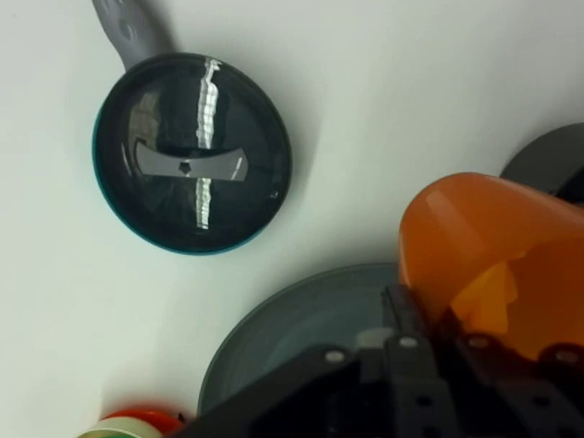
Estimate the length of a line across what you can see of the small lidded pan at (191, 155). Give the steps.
True size ≈ 10.8 cm
Opposite edges: (96, 123), (282, 121)
Size in pixels = √((282 − 96)² + (123 − 121)²) = 186 px
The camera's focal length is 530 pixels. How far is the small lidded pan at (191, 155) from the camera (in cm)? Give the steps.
Depth = focal length × true size / size in pixels = 530 × 10.8 / 186 = 30.8 cm
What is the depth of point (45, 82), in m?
0.32
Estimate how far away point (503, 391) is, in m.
0.10
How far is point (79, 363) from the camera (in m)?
0.39
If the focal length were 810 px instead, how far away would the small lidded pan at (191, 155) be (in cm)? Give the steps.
Depth = focal length × true size / size in pixels = 810 × 10.8 / 186 = 47.0 cm
